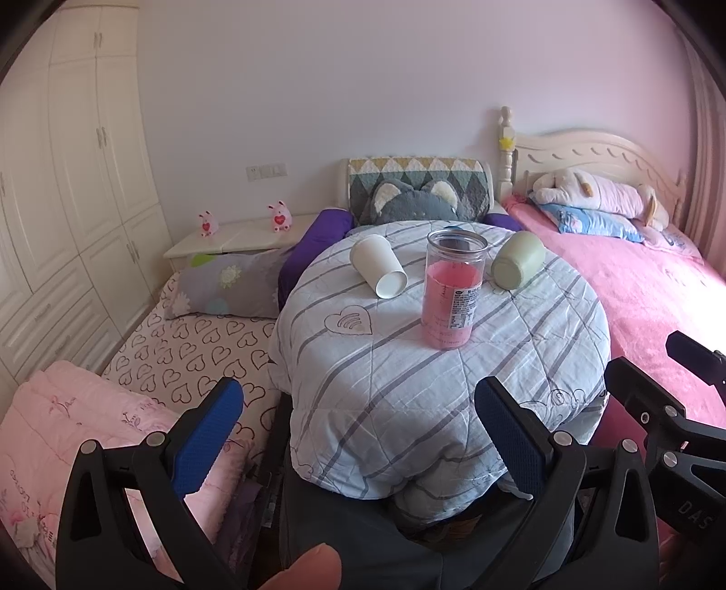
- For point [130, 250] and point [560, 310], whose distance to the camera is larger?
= point [130, 250]
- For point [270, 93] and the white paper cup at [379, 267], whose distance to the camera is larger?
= point [270, 93]
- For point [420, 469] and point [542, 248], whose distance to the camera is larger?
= point [542, 248]
